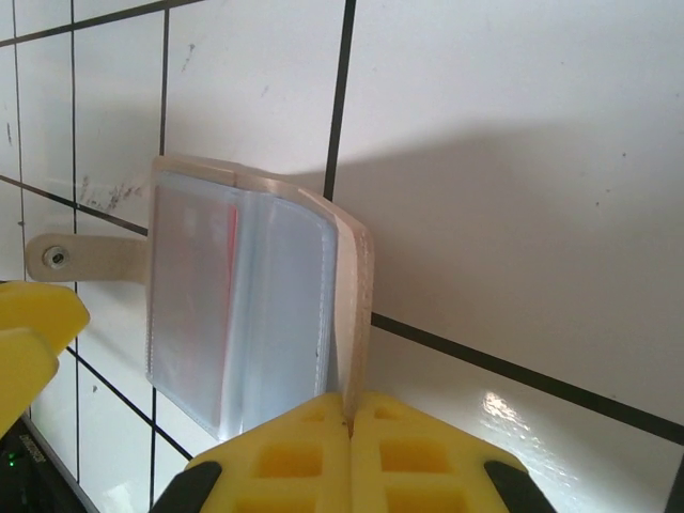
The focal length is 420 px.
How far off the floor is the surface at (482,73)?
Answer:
It's 0.0 inches up.
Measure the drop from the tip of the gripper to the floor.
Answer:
The tips are 1.2 inches up.
